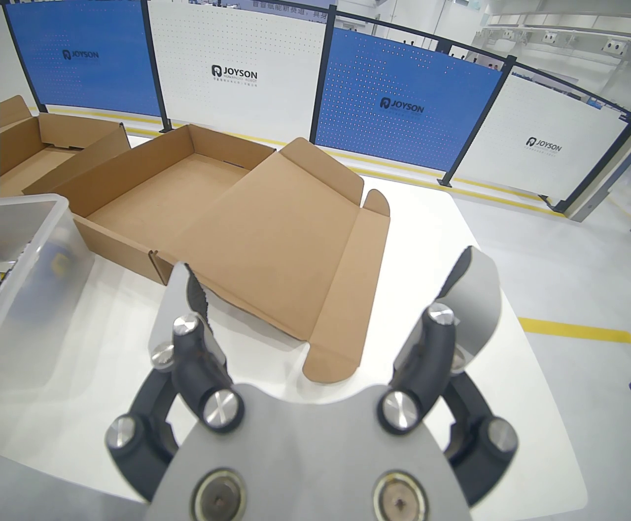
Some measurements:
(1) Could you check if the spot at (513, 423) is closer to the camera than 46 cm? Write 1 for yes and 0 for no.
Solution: 1
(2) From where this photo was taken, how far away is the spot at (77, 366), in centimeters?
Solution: It's roughly 22.6 cm from the lens.
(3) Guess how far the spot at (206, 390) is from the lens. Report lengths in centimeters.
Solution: 6.6 cm or so.
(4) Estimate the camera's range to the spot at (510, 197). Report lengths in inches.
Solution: Roughly 98.8 in.
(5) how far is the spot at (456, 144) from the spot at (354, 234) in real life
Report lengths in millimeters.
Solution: Roughly 2448 mm in a straight line.
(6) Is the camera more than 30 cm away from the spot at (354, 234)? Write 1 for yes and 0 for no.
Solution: 1
